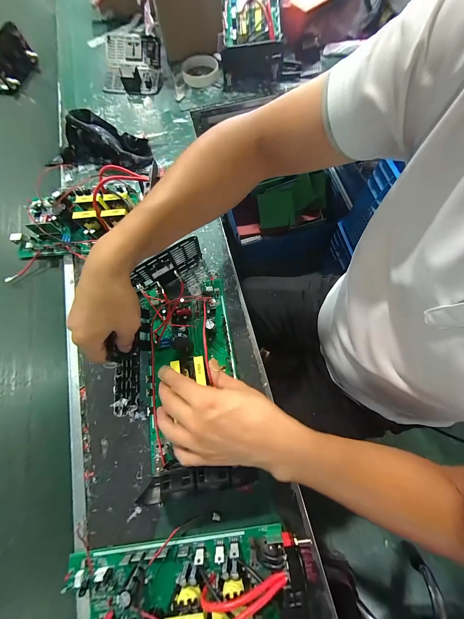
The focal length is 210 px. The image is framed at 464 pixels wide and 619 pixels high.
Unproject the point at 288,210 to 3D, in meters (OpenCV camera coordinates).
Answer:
(0.277, -0.487, 1.056)

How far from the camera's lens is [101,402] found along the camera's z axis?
1.030ft

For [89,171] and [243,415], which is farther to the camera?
[89,171]

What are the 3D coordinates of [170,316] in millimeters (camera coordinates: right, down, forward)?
(-91, 10, 316)

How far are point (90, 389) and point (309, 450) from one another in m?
0.305

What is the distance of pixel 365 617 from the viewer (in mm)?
723

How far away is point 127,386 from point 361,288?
13.57 inches

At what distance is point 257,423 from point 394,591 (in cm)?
127.0

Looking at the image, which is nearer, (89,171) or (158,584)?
(158,584)

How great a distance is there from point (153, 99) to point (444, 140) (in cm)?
60.4

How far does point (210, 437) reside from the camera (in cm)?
20.5

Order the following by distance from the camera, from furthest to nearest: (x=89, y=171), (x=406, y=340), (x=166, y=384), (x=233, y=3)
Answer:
1. (x=233, y=3)
2. (x=89, y=171)
3. (x=406, y=340)
4. (x=166, y=384)

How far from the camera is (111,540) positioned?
10.52 inches

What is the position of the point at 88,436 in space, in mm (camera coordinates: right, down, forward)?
(-202, 179, 303)

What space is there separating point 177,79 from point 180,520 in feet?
2.812

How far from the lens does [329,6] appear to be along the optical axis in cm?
47.5

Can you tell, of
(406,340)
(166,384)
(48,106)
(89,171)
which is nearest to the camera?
(166,384)

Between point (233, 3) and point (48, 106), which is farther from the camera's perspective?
point (48, 106)

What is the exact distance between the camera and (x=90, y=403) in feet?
1.029

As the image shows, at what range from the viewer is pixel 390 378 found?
0.302 meters

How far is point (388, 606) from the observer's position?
29.65 inches

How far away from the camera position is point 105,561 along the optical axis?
259 millimetres

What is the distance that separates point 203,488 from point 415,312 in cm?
33.0
